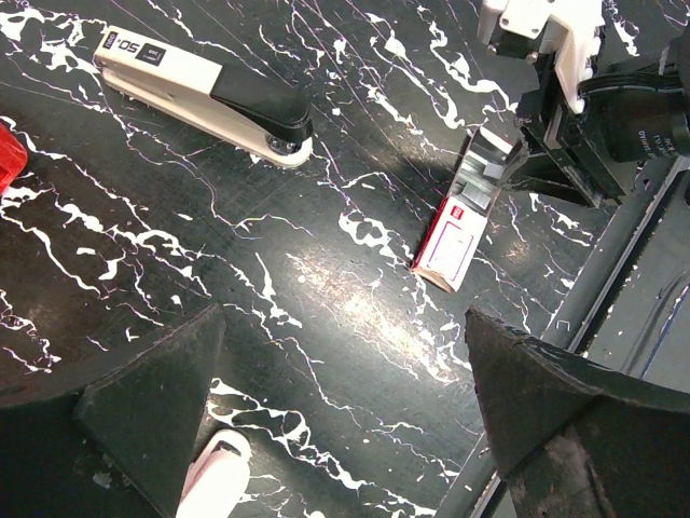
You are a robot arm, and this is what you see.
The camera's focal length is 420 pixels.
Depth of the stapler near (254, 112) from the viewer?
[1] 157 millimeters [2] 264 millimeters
[2]
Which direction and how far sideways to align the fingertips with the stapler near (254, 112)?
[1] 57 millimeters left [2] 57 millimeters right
[1]
